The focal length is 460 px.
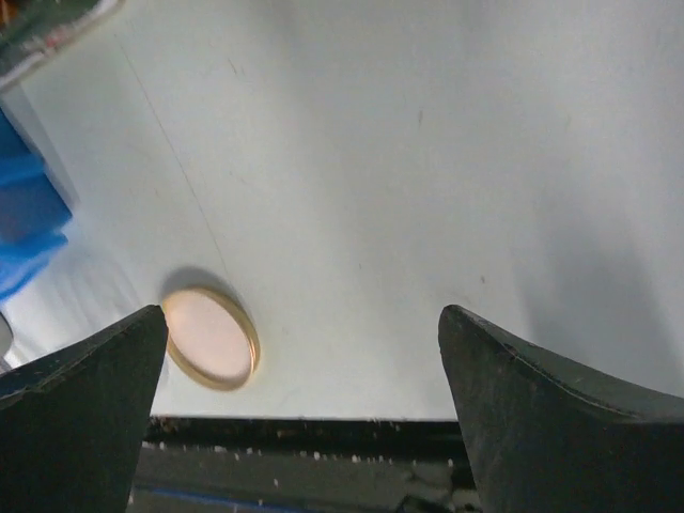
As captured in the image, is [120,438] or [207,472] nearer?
[120,438]

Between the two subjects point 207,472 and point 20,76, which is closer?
point 20,76

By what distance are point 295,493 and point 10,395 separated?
0.34 metres

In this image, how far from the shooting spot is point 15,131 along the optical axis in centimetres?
33.2

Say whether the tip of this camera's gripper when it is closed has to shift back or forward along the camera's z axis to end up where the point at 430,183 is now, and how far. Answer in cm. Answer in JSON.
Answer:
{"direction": "forward", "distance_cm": 7.8}

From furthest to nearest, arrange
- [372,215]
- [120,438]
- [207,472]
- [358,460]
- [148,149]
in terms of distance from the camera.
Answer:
[207,472]
[358,460]
[148,149]
[372,215]
[120,438]

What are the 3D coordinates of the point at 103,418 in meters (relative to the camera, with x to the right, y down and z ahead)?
(-0.054, 0.037, 0.099)

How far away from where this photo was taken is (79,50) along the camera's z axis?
280mm

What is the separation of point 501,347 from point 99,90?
29.5 cm

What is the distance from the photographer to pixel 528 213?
0.705ft

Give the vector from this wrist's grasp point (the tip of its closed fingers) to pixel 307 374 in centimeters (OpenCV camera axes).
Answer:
(-1.1, 6.2, 16.3)

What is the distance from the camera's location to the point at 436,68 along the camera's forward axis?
0.21 metres

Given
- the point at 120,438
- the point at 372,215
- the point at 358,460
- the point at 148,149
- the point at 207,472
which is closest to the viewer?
the point at 120,438

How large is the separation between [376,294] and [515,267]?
0.07m

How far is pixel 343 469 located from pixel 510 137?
250 millimetres

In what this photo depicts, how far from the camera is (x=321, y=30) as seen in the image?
218 millimetres

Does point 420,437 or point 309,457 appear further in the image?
point 309,457

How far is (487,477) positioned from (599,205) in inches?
5.41

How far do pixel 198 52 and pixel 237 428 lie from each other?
0.955 feet

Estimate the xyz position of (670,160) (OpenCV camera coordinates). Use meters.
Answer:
(0.126, -0.037, 0.187)

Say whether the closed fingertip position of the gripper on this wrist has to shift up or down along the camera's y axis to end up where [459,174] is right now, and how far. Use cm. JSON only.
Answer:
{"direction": "up", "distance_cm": 5.6}

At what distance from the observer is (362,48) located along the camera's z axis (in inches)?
8.42

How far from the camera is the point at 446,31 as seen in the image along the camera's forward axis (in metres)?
0.20

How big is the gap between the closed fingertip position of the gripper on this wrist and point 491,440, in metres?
0.07

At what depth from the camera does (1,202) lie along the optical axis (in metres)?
0.30

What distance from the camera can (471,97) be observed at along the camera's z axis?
0.20 meters

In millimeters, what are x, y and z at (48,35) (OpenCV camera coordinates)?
(-177, -133, 261)
